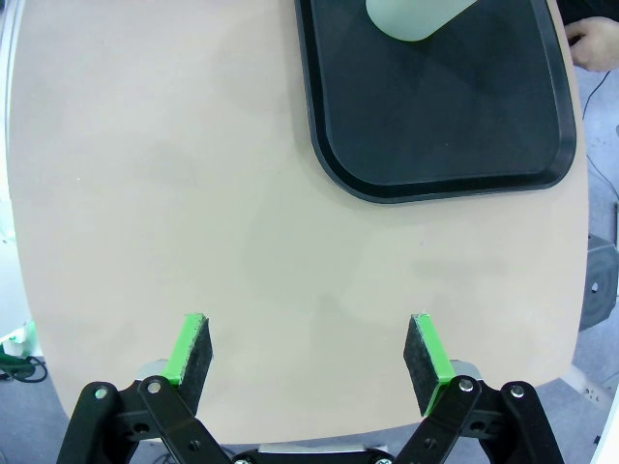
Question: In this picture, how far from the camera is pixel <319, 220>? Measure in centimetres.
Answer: 28.7 cm

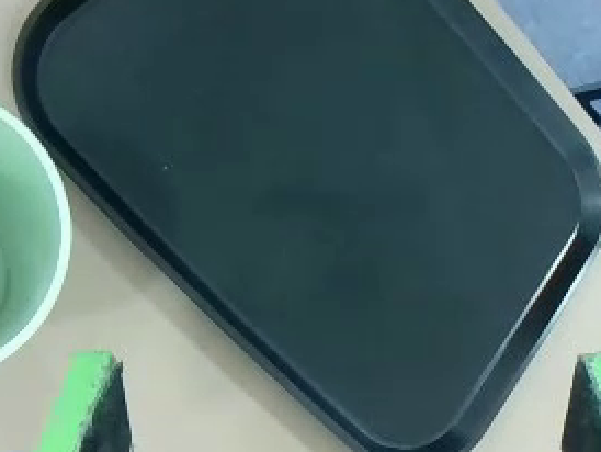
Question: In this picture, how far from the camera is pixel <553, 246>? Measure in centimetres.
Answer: 51.0 cm

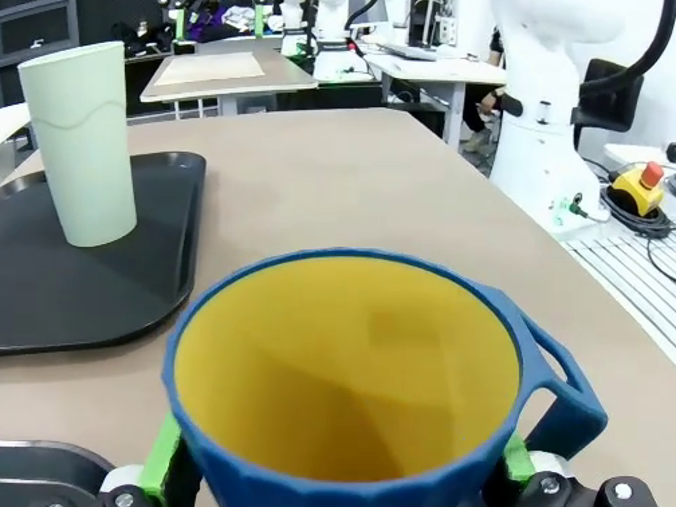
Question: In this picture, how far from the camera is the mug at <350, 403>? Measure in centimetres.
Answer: 13.3 cm

